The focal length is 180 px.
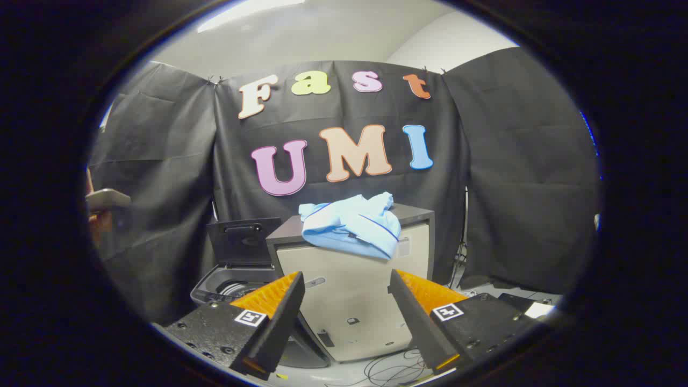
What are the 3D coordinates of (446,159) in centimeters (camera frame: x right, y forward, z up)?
(56.4, 88.5, 27.4)

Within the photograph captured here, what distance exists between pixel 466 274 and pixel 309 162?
1480mm

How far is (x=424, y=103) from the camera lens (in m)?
0.865

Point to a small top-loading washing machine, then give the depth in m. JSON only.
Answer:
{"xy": [226, 287], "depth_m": 0.514}

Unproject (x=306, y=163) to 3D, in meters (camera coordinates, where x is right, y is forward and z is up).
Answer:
(-0.207, 0.827, 0.210)

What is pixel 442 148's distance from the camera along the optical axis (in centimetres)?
88.8

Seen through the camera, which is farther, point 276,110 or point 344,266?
point 276,110

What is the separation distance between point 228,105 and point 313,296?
1.157 metres

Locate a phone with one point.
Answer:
(105,201)

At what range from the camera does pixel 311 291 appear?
1.144 ft

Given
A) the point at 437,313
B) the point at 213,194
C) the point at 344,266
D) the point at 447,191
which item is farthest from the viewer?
the point at 447,191

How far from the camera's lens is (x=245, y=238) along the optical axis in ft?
1.898

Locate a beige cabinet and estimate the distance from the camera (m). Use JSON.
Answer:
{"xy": [352, 300], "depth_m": 0.367}

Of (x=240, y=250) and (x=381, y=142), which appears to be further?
(x=381, y=142)

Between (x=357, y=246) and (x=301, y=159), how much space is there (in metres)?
0.650

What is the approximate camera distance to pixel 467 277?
1060 mm

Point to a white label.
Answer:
(543, 310)

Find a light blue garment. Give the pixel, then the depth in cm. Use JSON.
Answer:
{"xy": [352, 223], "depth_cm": 31.0}

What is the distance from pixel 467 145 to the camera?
2.962ft

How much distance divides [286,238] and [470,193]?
3.743ft

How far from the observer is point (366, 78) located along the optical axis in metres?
0.816

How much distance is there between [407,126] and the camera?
85.5 centimetres
